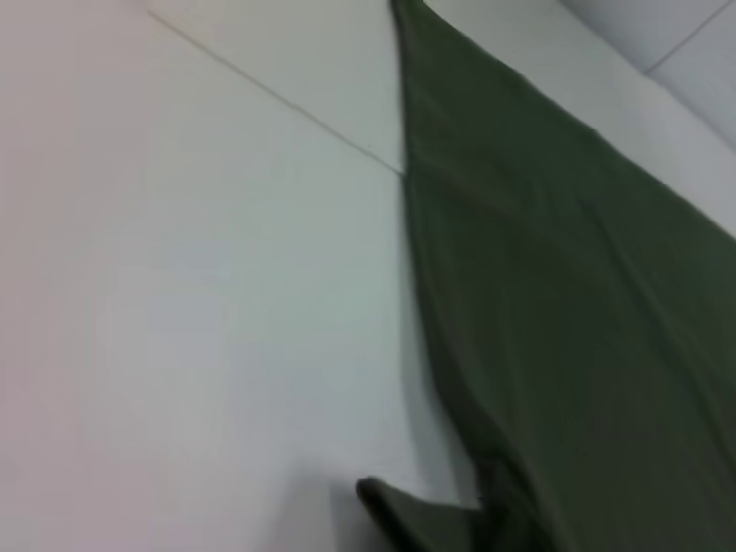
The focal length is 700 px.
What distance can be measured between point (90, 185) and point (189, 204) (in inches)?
1.53

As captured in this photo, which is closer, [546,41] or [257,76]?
[257,76]

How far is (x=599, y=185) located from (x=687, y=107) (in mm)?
544

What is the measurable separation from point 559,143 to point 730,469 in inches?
10.90

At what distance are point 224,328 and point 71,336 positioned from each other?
2.17 inches

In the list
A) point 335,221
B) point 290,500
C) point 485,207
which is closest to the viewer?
point 290,500

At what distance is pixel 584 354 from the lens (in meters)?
0.405

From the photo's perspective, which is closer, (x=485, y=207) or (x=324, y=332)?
(x=324, y=332)

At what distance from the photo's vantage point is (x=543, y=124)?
57.6 centimetres

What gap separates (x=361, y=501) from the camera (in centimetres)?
24.7

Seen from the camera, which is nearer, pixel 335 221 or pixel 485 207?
pixel 335 221

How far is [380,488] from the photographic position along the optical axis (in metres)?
0.247

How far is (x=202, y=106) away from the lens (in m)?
0.320

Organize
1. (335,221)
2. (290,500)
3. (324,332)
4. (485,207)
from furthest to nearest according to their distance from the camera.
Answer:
(485,207) > (335,221) > (324,332) > (290,500)

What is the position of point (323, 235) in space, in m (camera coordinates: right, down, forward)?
(-0.017, -0.021, 0.321)

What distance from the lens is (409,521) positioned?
0.242m

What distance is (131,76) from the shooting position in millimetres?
301

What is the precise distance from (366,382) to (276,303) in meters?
0.048

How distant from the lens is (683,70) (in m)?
0.980

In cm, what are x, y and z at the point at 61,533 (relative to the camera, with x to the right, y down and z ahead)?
(-7.6, 6.4, 18.0)

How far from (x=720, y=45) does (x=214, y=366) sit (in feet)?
3.144

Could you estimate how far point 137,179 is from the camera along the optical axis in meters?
0.268

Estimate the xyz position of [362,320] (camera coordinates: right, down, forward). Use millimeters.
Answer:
(1, 17, 304)
